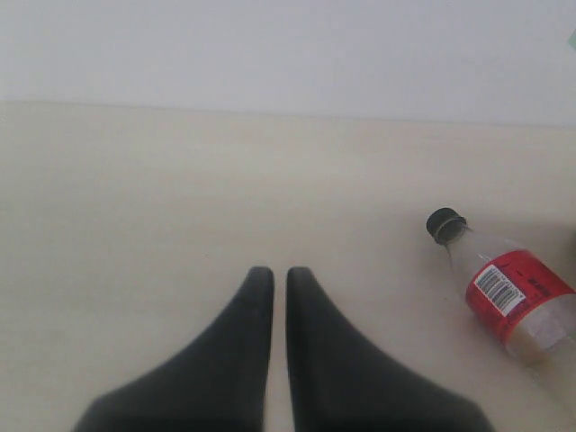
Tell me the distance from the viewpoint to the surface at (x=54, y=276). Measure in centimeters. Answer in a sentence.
The camera is separated from the surface at (x=54, y=276) by 39.3 cm.
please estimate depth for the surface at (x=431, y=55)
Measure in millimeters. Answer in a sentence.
The surface at (x=431, y=55) is at a depth of 611 mm.
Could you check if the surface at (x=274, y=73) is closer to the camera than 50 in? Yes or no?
yes
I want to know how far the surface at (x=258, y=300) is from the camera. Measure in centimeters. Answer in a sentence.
The distance between the lens and the surface at (x=258, y=300) is 9.5 cm.
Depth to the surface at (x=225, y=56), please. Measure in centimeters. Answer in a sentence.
The surface at (x=225, y=56) is at a depth of 63.2 cm.
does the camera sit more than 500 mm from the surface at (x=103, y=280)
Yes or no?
no
